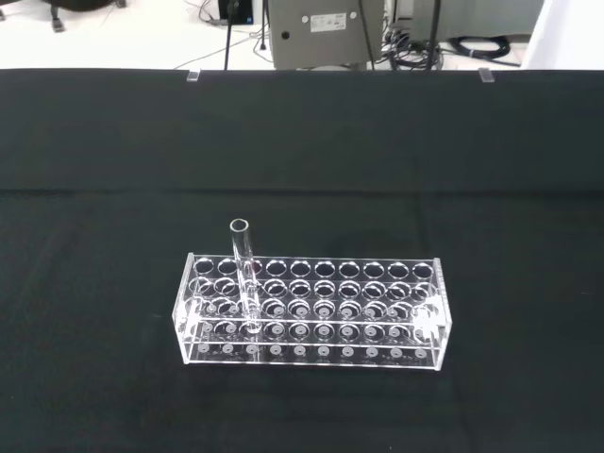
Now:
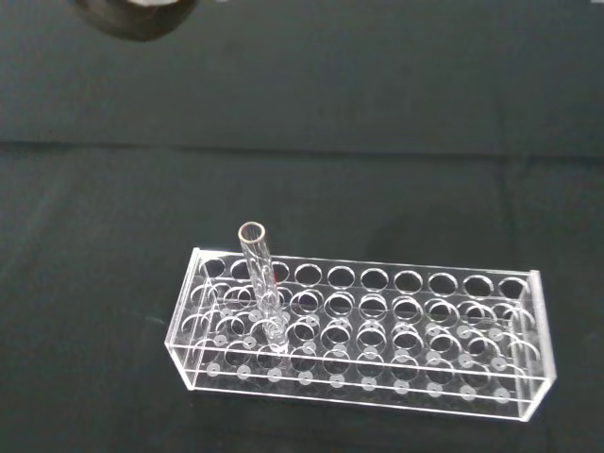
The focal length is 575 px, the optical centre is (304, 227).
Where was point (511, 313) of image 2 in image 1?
[422, 287]
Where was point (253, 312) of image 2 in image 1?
[236, 296]
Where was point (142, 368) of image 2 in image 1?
[146, 350]
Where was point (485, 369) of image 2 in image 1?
[406, 327]
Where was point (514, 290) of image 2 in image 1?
[424, 272]
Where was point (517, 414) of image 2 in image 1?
[432, 363]
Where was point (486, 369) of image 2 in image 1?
[407, 327]
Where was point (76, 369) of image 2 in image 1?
[93, 354]
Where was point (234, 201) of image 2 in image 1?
[212, 229]
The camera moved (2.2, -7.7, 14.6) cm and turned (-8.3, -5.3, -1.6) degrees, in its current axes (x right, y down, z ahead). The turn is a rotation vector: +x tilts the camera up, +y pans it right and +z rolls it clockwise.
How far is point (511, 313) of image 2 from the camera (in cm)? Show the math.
In image 1: (422, 287)
Lens distortion: small
Corrected for the turn = (422, 287) rotated by (8.3, 5.3, 1.6) degrees = (477, 208)
Disparity in y = 208 − 313 = -105 px
Pixels from centre = 208 − 227 = -19 px
Depth = (focal length × move down − pixels from centre × move ahead) / disparity = (575 × (-7.7) − (-19) × 14.6) / (-105) = (-4427.5 − (-277.4)) / (-105) = -4150.1 / (-105) = 39.5 cm
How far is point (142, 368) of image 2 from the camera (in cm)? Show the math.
In image 1: (146, 350)
Lens distortion: small
Corrected for the turn = (146, 350) rotated by (8.3, 5.3, 1.6) degrees = (202, 260)
Disparity in y = 260 − 368 = -108 px
Pixels from centre = 260 − 227 = 33 px
Depth = (focal length × move down − pixels from centre × move ahead) / disparity = (575 × (-7.7) − 33 × 14.6) / (-108) = (-4427.5 − 481.8) / (-108) = -4909.3 / (-108) = 45.5 cm
